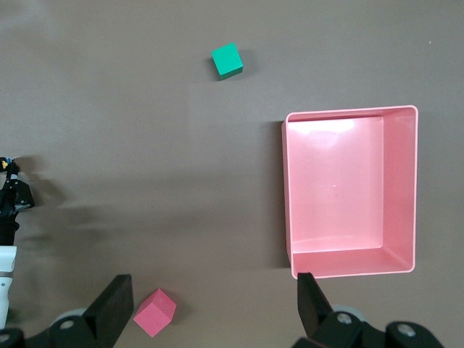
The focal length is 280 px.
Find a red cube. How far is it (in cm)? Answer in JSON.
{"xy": [154, 312], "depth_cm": 59.4}
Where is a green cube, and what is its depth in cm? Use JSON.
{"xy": [226, 61], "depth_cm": 54.2}
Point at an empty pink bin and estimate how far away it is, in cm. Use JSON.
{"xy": [286, 188], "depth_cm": 58.5}
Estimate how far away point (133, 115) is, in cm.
60.6
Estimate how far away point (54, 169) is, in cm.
62.3
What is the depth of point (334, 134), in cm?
60.5
